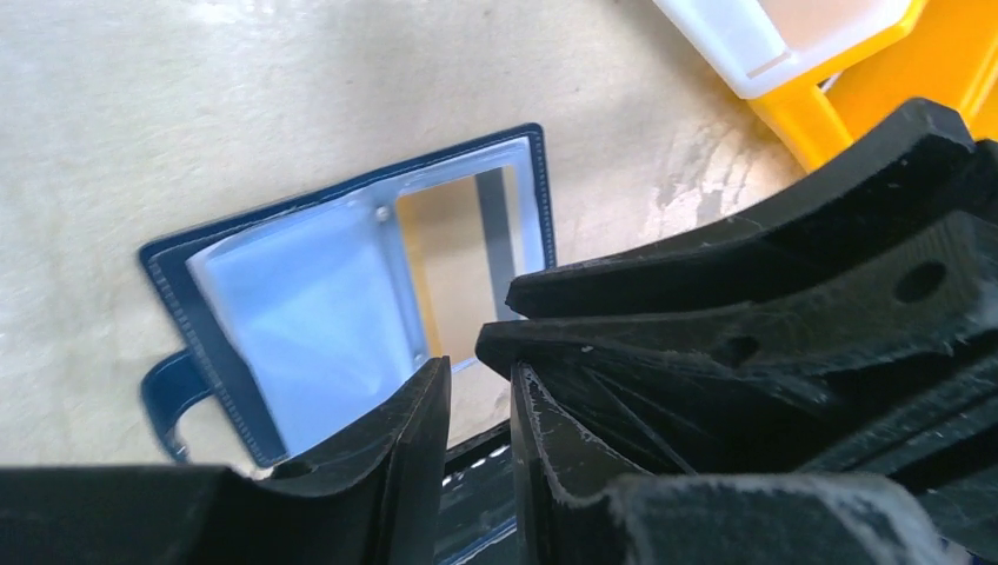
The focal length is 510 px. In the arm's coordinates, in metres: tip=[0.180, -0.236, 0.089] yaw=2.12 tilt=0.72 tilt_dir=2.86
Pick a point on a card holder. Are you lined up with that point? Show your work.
Card holder: at (341, 285)
Spot straight below the gripper: (387, 290)
Error right in the picture: about -0.018 m
Error up in the picture: about 0.005 m
Picture right, in the arm's axes = (cos(yaw), sin(yaw)) = (cos(2.12), sin(2.12)) = (-0.522, 0.853)
Picture up, in the arm's axes = (-sin(yaw), cos(yaw)) = (-0.853, -0.522)
Move = error right * picture right + error up * picture up = -0.018 * (-0.522, 0.853) + 0.005 * (-0.853, -0.522) = (0.005, -0.018) m
Target = tip + move = (0.180, -0.236) + (0.005, -0.018) = (0.185, -0.254) m
Length of the move = sqrt(0.005^2 + (-0.018)^2) = 0.019 m
Lined up (within 0.02 m)? 0.019 < 0.02, so yes
